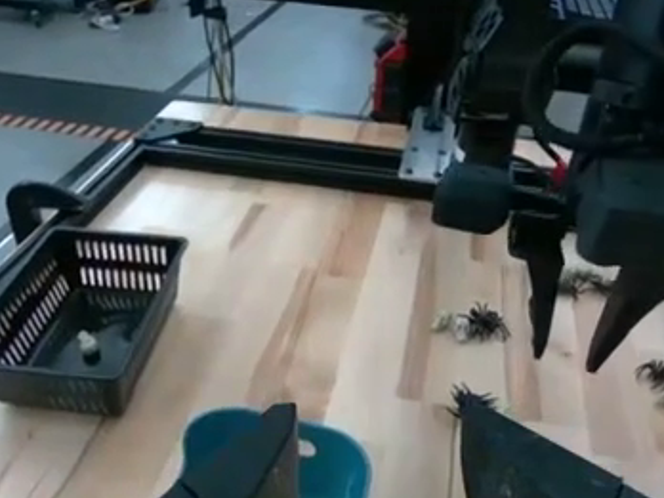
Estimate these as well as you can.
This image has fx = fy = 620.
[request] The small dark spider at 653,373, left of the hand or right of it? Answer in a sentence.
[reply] The small dark spider at 653,373 lies to the gripper's right.
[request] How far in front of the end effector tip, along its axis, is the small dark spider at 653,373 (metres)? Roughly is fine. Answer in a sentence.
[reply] Projected onto the approach axis, the distance from the fingertips to the small dark spider at 653,373 comes to 0.32 m.
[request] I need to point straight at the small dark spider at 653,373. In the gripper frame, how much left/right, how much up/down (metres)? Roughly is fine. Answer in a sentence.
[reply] To center the small dark spider at 653,373 on the tool axis, the gripper moves 0.23 m to the right and 0.13 m down.
